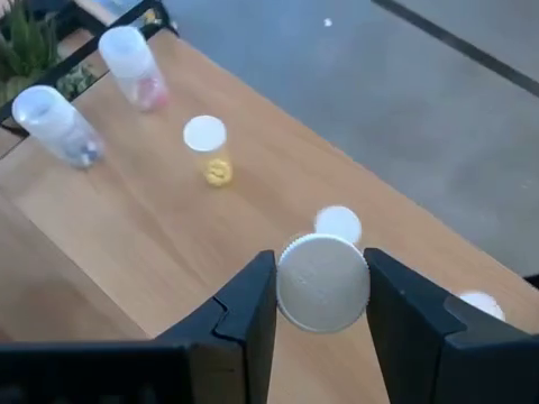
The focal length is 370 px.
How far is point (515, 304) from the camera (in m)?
0.26
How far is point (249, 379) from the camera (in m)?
0.06
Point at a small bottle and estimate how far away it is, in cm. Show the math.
Pixel: (127, 55)
Edges: (115, 78), (152, 58)
Span in pixels = √((152 − 115)² + (78 − 58)²) = 42 px
True span ≈ 3.1 cm
Depth = focal length × true span / span in pixels = 370 × 3.1 / 42 = 27.3 cm
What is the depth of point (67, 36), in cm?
48.7
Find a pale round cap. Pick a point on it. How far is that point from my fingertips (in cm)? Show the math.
Where the fingertips would meet: at (324, 264), depth ≈ 10.9 cm
Pale round cap: at (323, 276), depth ≈ 9.9 cm
Ahead = object depth − fingertip depth = 9.9 − 10.9 = -1.0 cm
Right of the fingertips ≈ -0.1 cm
Down from the fingertips ≈ 0.2 cm
Straight-line distance = √(ahead² + right² + down²) = √((-1.0)² + (-0.1)² + 0.2²) = 1.0 cm
